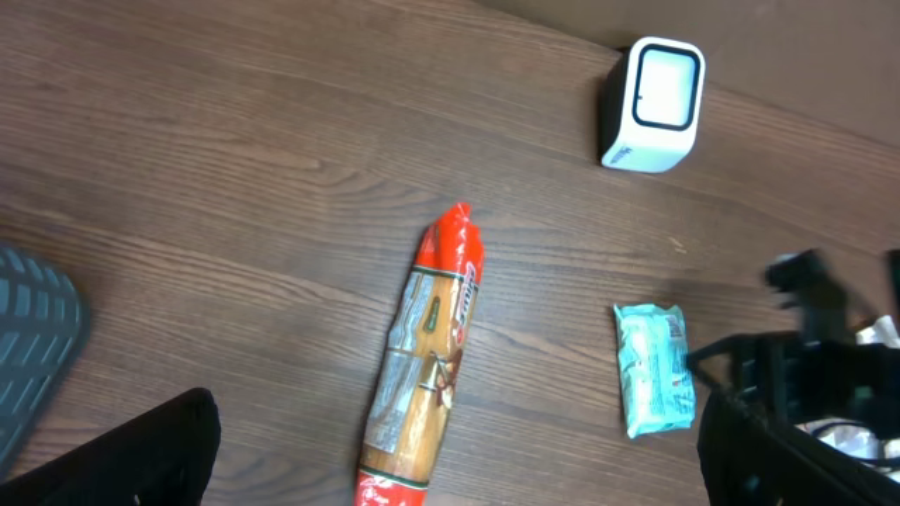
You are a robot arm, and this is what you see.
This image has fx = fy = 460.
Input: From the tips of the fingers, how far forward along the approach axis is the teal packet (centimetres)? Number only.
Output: 28.8
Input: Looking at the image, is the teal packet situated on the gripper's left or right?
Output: right
